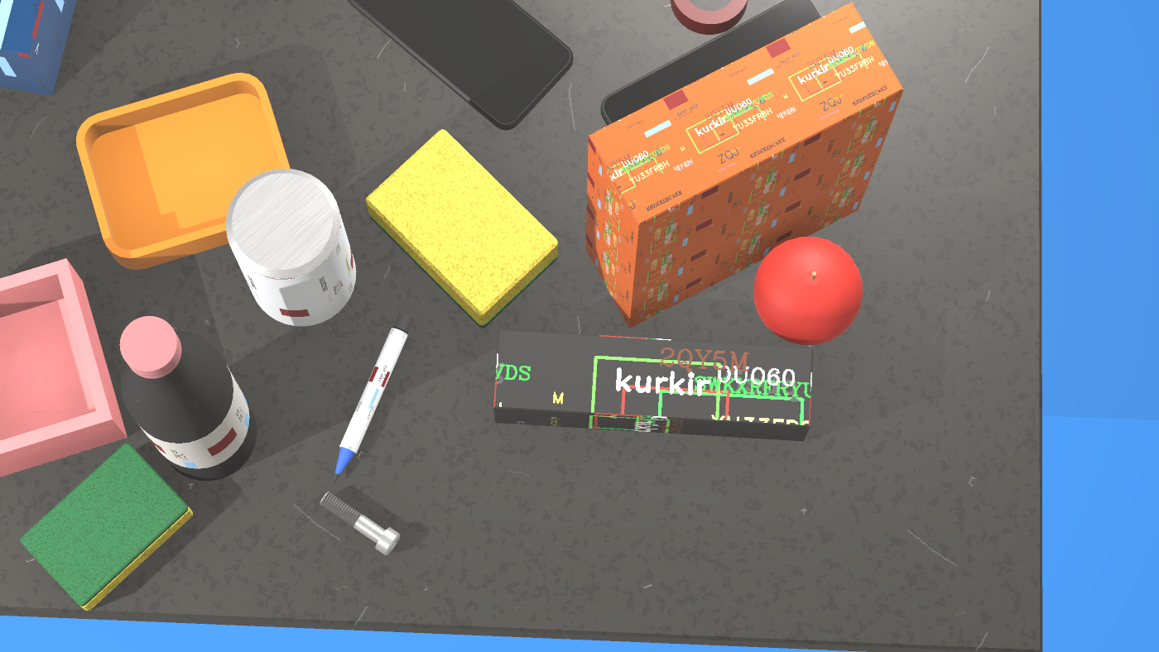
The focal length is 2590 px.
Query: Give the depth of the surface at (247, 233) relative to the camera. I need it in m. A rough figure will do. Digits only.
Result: 1.5
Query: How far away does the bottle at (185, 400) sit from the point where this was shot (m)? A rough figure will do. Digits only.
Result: 1.4
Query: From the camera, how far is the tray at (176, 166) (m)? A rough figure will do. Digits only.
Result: 1.6
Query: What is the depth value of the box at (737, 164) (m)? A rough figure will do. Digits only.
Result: 1.4
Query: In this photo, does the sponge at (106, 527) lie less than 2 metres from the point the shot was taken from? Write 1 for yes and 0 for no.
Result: 1
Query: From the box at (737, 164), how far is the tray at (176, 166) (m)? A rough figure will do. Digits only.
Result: 0.4
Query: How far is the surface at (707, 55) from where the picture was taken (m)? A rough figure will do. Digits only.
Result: 1.6
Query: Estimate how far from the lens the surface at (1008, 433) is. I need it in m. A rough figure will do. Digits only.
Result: 1.6
